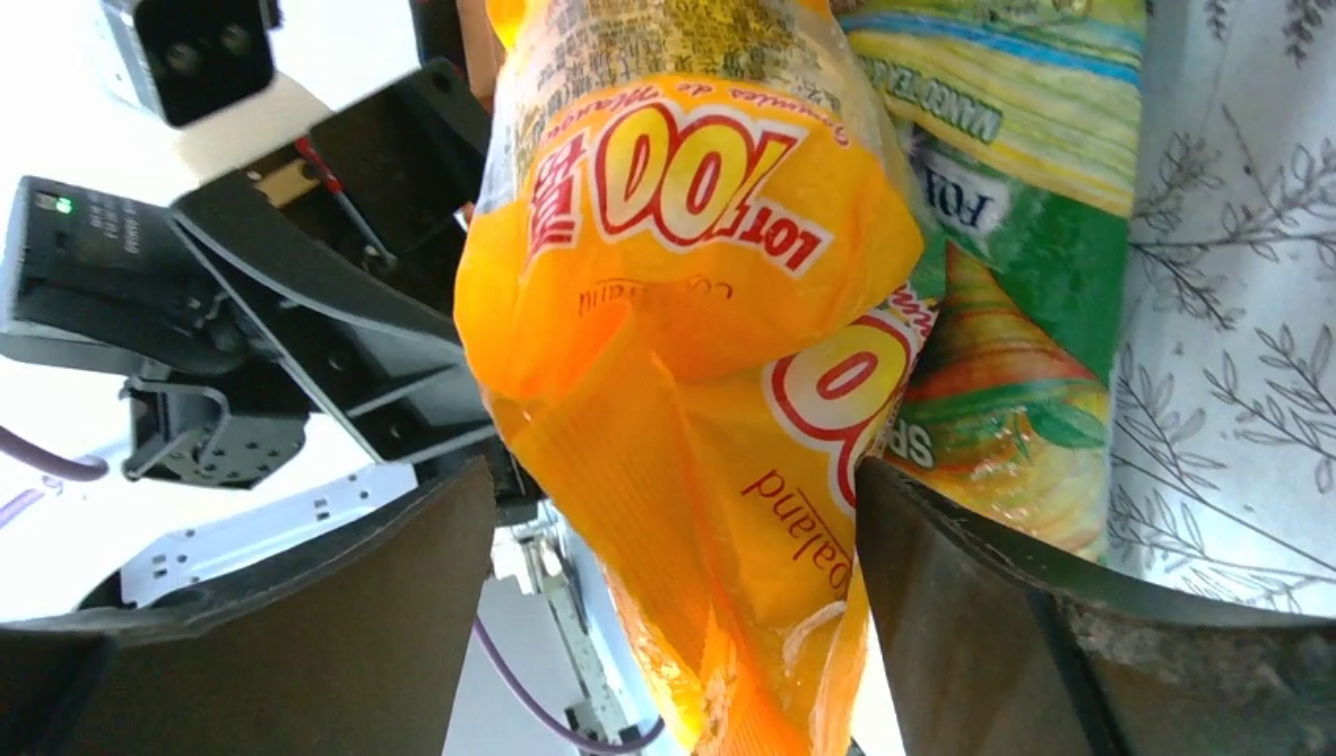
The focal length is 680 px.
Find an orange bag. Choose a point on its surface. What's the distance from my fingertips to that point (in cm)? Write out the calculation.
Where the fingertips would meet: at (670, 469), depth ≈ 14.9 cm
Orange bag: at (693, 342), depth ≈ 12.0 cm
Forward = object depth - fingertip depth = 12.0 - 14.9 = -2.9 cm
Right of the fingertips ≈ 0.4 cm
Down from the fingertips ≈ -2.6 cm
Straight-line distance = √(forward² + right² + down²) = √((-2.9)² + 0.4² + (-2.6)²) = 3.9 cm
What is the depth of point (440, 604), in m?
0.114
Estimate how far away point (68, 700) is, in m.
0.049
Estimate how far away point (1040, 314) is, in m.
0.128
